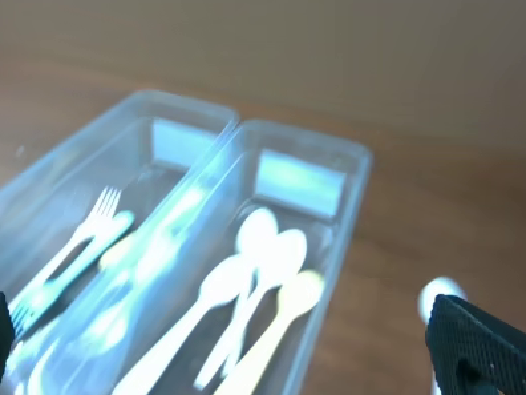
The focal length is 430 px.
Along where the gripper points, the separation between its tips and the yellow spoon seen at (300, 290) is 227 millimetres.
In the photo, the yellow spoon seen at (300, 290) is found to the right of the gripper.
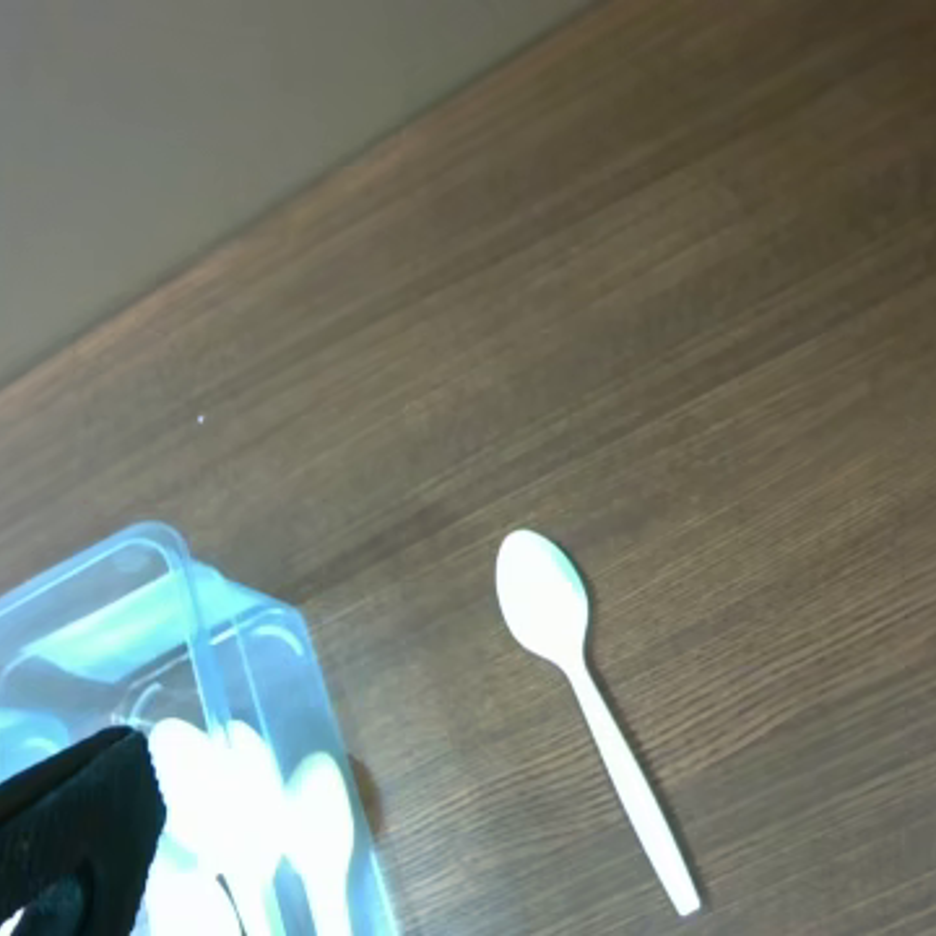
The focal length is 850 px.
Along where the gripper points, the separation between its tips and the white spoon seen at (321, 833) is 183 millimetres.
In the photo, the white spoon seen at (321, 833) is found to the left of the gripper.
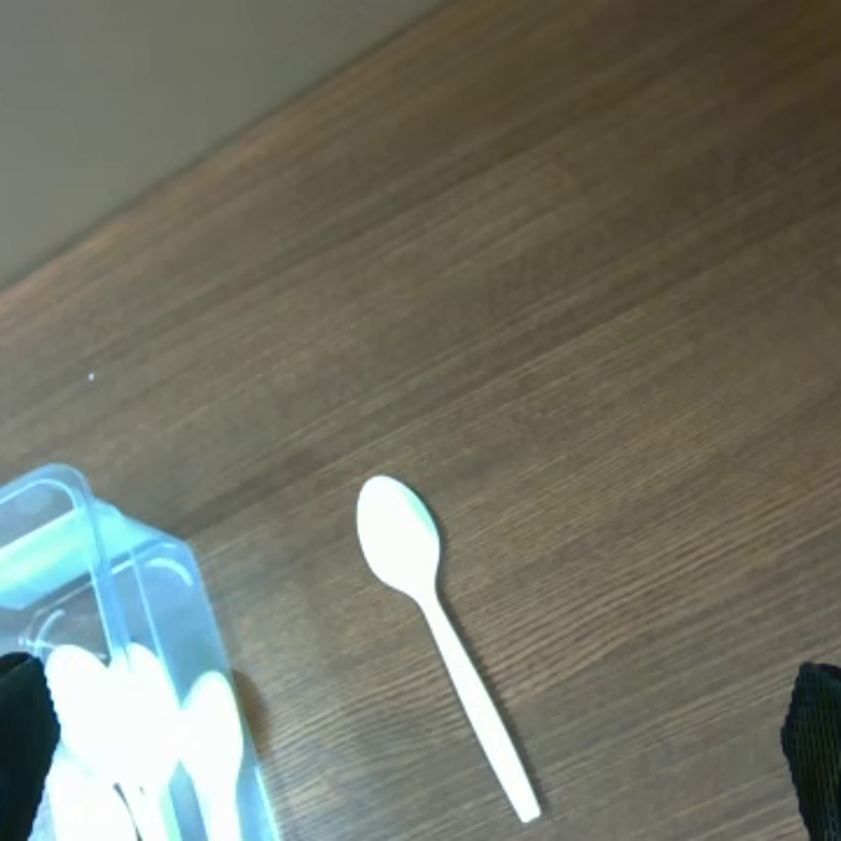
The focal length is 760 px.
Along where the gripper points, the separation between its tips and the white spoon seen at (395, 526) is 244 millimetres.
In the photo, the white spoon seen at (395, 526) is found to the left of the gripper.
